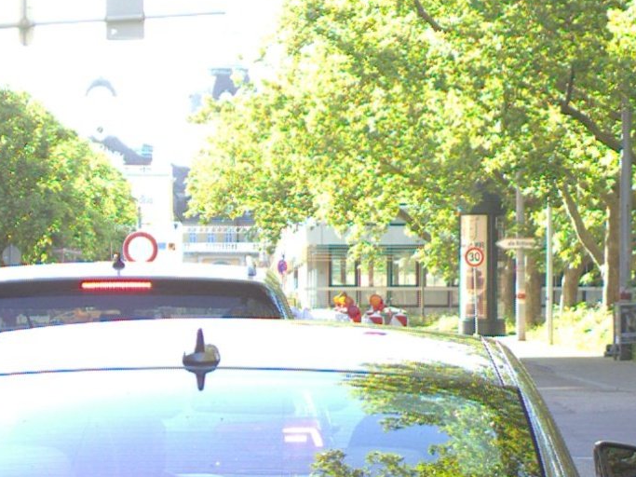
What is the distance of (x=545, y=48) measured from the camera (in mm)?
66729

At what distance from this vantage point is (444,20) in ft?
239

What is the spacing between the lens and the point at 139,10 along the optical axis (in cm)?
4802

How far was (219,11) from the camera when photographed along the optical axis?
47.9 metres

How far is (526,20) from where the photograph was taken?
6657 cm

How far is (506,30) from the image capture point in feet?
223

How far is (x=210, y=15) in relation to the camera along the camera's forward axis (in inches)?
1887

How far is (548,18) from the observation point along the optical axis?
218 feet

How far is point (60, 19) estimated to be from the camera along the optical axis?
47.9 metres
